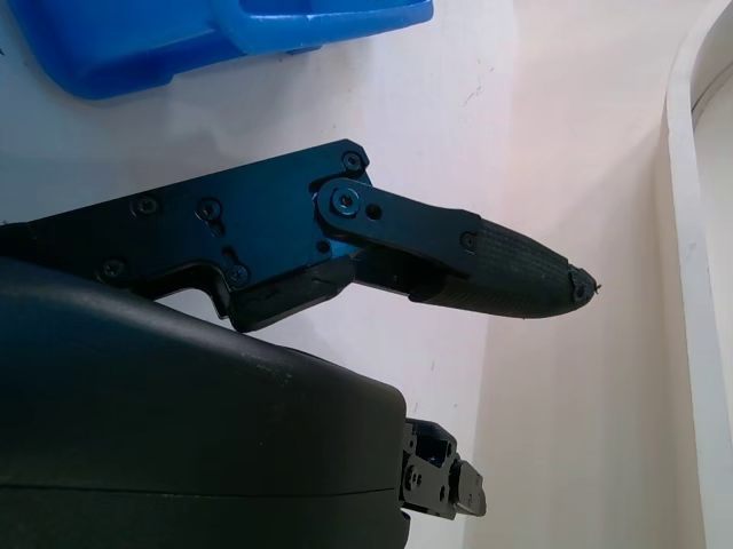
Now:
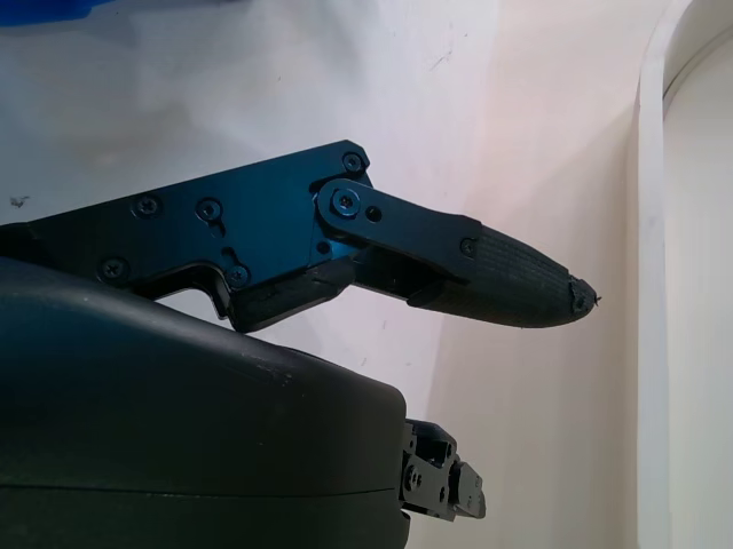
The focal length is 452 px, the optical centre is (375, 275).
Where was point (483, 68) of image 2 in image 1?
[507, 99]
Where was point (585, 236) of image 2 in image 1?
[619, 260]
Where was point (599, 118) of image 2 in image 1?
[624, 142]
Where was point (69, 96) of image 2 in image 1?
[150, 164]
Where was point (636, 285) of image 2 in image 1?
[680, 310]
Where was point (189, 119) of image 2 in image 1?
hidden
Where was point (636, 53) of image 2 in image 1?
[657, 76]
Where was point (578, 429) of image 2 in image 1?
[627, 463]
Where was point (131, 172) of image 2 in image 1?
hidden
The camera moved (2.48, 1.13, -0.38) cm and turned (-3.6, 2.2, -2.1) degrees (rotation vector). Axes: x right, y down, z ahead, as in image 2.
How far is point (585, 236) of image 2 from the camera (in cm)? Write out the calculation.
Same point in image 1: (619, 260)
Lens distortion: small
With the camera's turn undone = (619, 260) rotated by (3.6, -2.2, 2.1) degrees = (599, 241)
Disparity in x = 599 - 585 = 14 px
Pixels from centre = 599 - 375 = 224 px
Depth = (focal length · move right - pixels from centre · move ahead) / disparity = (452 · 2.48 - 224 · (-0.38)) / 14 = (1120.96 - (-85.12)) / 14 = 1206.08 / 14 = 86.1 cm
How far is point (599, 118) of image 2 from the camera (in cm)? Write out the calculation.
Same point in image 1: (624, 142)
Lens distortion: small
With the camera's turn undone = (624, 142) rotated by (3.6, -2.2, 2.1) degrees = (612, 123)
Disparity in x = 612 - 599 = 13 px
Pixels from centre = 612 - 375 = 237 px
Depth = (focal length · move right - pixels from centre · move ahead) / disparity = (452 · 2.48 - 237 · (-0.38)) / 13 = (1120.96 - (-90.06)) / 13 = 1211.02 / 13 = 93.2 cm
